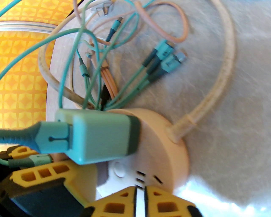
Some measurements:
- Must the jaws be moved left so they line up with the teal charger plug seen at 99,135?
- yes
